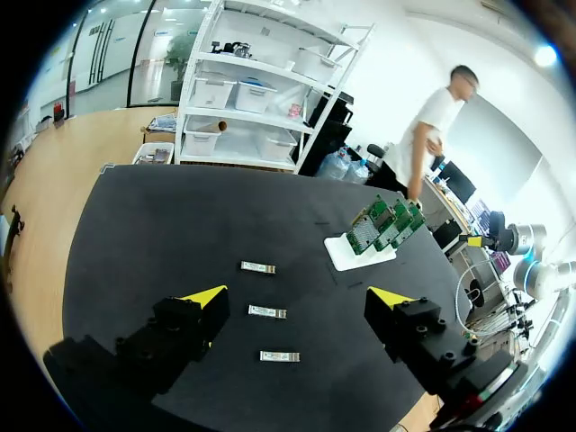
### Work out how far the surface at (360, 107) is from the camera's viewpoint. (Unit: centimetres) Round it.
196 centimetres

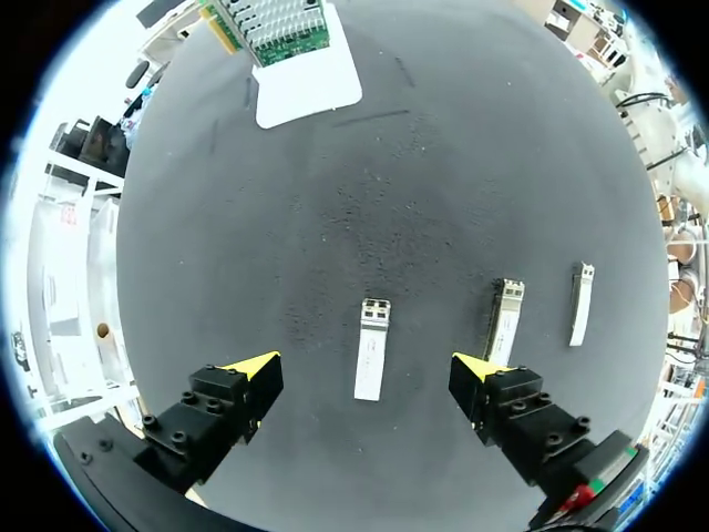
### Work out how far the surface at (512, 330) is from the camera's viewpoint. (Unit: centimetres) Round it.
11 centimetres

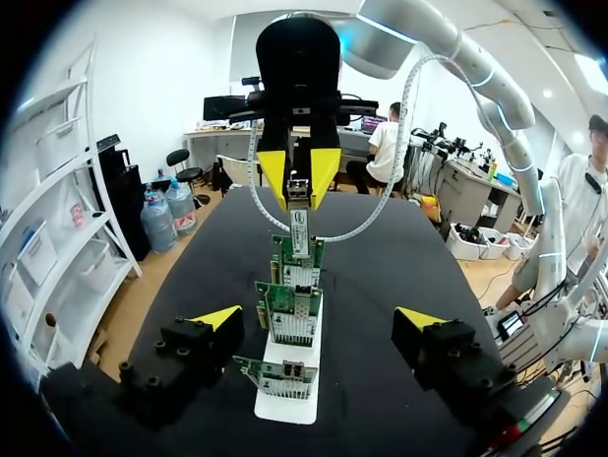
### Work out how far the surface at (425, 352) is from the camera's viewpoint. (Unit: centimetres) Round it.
6 centimetres

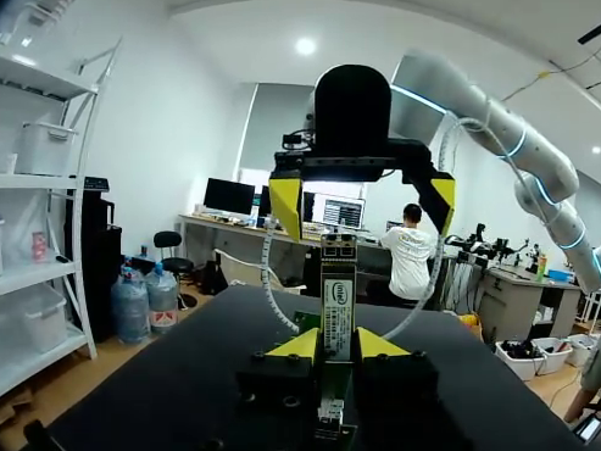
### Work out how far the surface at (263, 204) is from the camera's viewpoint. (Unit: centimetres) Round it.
284 centimetres

